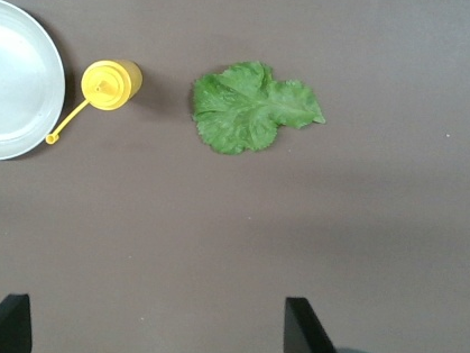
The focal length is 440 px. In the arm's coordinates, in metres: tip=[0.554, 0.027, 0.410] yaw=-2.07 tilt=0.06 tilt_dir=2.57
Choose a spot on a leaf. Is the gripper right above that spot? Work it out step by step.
Leaf: at (240, 107)
Where the gripper would land: (180, 140)
Offset right in the image ≈ 0.077 m
Offset up in the image ≈ 0.043 m
Image right, in the arm's axes = (cos(yaw), sin(yaw)) = (cos(-2.07), sin(-2.07)) = (-0.479, -0.878)
Image up, in the arm's axes = (-sin(yaw), cos(yaw)) = (0.878, -0.479)
Move = offset right × image right + offset up × image up = 0.077 × (-0.479, -0.878) + 0.043 × (0.878, -0.479) = (0.001, -0.088) m
Target = tip + move = (0.554, 0.027) + (0.001, -0.088) = (0.555, -0.061) m
Distance to move = √(0.001² + (-0.088)²) = 0.088 m
Lined up (within 0.02 m)? 0.088 ≥ 0.02, so no
